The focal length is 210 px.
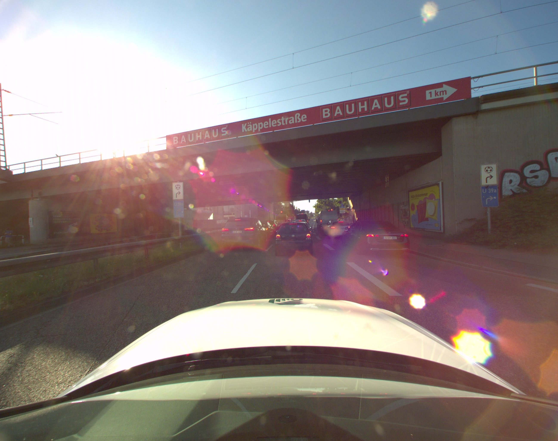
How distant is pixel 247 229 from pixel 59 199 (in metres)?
27.4

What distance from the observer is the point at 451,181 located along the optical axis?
34.5ft

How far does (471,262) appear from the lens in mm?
6648

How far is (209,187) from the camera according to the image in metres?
20.9

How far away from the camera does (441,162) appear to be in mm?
11291

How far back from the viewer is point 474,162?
10.0 metres

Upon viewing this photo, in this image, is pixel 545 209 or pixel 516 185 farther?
pixel 516 185

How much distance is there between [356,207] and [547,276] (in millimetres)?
28502

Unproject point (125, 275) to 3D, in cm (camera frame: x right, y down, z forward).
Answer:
(-426, 151, 564)

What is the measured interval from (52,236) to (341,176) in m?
30.4

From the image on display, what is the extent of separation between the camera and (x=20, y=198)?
75.6 feet

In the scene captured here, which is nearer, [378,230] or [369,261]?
[369,261]

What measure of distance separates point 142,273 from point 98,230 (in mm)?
28565

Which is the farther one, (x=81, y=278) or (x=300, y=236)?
(x=300, y=236)

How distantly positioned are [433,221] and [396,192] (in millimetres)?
5921

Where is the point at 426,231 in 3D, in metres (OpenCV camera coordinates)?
(9.03, 0.75, 13.16)

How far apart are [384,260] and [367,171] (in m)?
10.8

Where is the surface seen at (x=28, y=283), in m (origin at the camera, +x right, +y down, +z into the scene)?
(-5.55, 1.39, 4.56)

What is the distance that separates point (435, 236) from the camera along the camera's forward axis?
12.1 m

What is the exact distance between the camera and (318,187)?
24.3m

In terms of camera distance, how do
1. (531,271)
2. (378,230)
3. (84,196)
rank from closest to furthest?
(531,271) → (378,230) → (84,196)

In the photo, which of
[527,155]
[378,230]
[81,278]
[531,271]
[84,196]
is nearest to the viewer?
[81,278]

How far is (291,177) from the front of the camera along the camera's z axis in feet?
57.4
